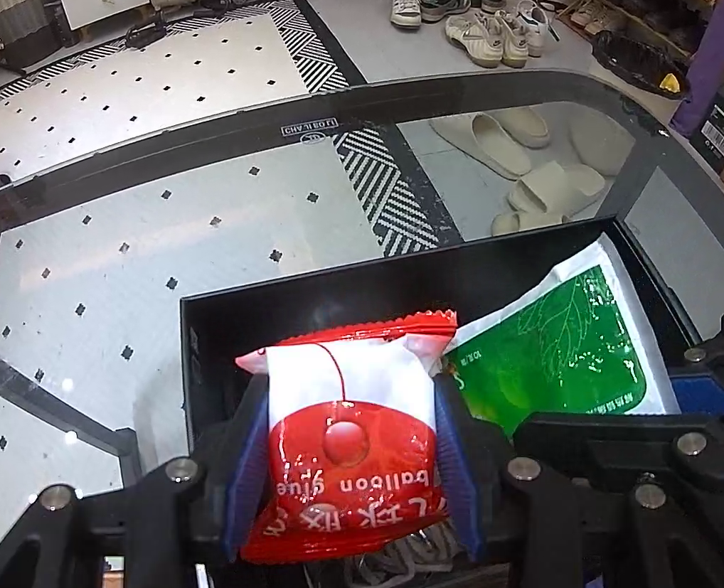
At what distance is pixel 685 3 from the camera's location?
95.8 cm

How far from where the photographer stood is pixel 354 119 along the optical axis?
0.32 meters

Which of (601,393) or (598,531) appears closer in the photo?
(598,531)

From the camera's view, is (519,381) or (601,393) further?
(519,381)

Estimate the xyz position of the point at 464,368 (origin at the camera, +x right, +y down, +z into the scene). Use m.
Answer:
(0.034, 0.025, 0.141)

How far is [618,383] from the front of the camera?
0.10m

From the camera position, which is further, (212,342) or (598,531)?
(212,342)

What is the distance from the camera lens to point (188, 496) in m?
0.07

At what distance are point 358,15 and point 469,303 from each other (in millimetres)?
1496

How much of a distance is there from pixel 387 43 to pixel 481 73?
1024mm

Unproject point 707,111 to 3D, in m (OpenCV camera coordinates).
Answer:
(1.053, -0.532, 0.927)

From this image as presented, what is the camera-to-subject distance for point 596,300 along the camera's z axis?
0.348 ft

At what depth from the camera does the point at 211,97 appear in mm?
1025

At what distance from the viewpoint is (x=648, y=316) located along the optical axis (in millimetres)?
147

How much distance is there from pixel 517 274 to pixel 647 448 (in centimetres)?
10.2

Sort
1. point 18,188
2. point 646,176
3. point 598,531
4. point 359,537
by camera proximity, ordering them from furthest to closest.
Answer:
point 646,176 > point 18,188 > point 359,537 > point 598,531

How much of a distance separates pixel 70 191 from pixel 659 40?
173.7 centimetres

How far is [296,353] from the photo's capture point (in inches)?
4.54

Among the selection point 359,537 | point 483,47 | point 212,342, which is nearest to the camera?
point 359,537

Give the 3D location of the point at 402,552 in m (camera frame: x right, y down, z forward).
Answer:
(0.014, 0.090, 0.133)

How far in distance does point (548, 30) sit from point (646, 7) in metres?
0.41

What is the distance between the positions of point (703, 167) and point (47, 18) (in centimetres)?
203.2

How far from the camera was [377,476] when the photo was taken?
10.0cm
